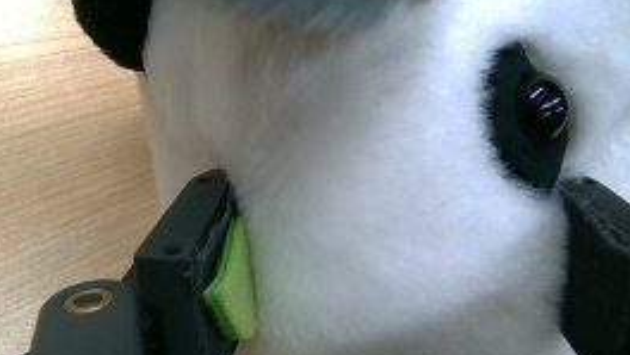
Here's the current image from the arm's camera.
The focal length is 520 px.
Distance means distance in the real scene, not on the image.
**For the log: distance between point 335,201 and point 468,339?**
~0.04 meters

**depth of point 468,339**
Point 468,339 sits about 0.09 meters away.

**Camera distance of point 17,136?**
Maybe 0.15 meters.

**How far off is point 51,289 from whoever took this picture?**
Approximately 0.13 meters.

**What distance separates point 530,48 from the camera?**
It's 0.09 meters away.

